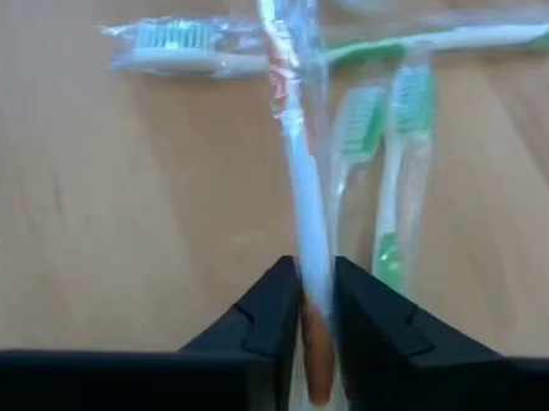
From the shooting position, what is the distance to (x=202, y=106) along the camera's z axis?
0.498ft

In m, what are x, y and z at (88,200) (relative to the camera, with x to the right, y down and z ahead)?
(-0.065, -0.002, 0.139)

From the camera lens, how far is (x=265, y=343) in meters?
0.06

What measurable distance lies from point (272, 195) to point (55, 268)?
7.8cm

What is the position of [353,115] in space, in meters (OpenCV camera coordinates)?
(0.029, -0.033, 0.147)

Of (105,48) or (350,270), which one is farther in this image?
(105,48)

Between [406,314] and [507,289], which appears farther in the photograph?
[507,289]

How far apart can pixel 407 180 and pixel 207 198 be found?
7.5cm

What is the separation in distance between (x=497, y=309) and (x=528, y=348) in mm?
17

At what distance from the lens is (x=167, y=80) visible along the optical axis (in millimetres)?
153

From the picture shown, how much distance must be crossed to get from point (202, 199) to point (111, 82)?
0.189ft

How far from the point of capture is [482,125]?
0.531 ft

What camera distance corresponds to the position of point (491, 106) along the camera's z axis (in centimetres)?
16.4

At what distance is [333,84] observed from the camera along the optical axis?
15.6 cm

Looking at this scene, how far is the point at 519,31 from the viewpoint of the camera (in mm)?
166

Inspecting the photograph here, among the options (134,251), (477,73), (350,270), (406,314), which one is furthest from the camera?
(477,73)

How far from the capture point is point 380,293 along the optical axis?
81 millimetres

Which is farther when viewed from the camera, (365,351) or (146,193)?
(146,193)

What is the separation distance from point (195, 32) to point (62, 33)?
5.3cm

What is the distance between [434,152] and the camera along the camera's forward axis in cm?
15.6

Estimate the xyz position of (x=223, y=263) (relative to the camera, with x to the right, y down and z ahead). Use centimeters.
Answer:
(-1.8, 2.0, 13.9)

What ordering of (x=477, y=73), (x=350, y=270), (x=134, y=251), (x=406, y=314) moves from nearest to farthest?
(x=406, y=314) → (x=350, y=270) → (x=134, y=251) → (x=477, y=73)

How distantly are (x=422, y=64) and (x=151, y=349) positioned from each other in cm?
14.9
